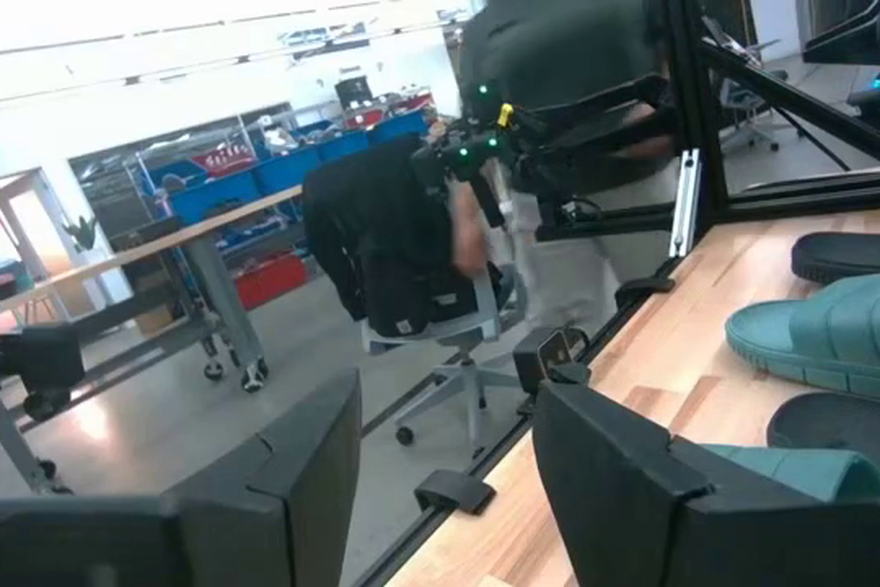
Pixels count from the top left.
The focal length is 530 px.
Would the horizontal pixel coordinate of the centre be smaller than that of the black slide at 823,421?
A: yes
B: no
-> A: yes
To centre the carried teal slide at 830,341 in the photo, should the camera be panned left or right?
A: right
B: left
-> A: right
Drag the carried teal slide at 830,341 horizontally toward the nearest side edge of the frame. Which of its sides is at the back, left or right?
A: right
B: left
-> B: left
